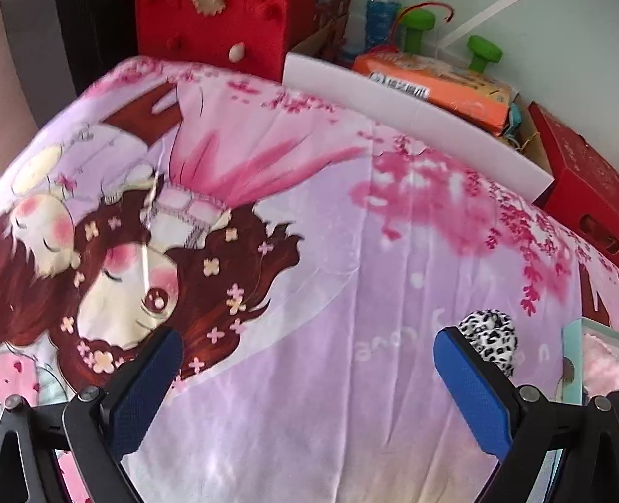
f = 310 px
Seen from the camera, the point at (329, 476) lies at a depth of 0.159 meters.
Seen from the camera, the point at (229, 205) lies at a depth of 0.247 meters.
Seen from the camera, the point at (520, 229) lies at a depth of 0.303 meters.
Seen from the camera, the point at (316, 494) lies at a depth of 0.151 meters.
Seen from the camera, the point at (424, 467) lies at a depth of 0.168 meters.
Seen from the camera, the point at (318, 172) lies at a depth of 0.283 meters.
